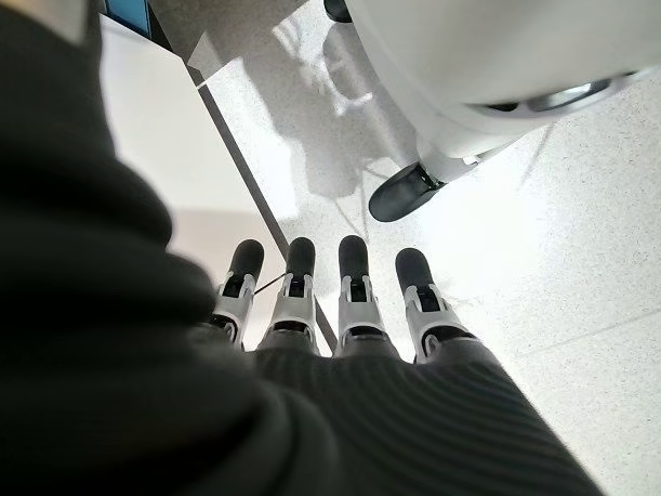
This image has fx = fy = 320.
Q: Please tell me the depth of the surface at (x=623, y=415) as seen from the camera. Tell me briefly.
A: Depth: 0.515 metres.
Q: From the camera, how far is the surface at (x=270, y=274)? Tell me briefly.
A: I'd say 0.453 metres.
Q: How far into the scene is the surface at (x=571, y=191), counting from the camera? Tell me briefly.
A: Approximately 0.496 metres.
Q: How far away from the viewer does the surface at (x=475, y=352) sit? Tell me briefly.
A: Its depth is about 0.082 metres.
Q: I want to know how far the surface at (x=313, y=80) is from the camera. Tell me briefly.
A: 0.543 metres.
